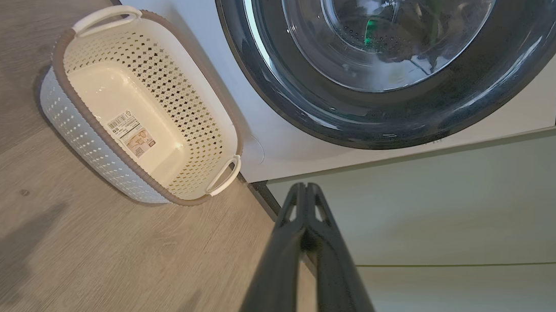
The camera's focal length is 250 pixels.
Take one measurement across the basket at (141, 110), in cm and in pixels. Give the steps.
Real size ≈ 24.2 cm
Endpoints: (77, 151), (203, 73)
Size in pixels = sqrt((203 - 77)^2 + (151 - 73)^2) = 148 px
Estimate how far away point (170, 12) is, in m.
0.454
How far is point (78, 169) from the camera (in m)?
0.384
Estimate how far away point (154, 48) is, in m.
0.444
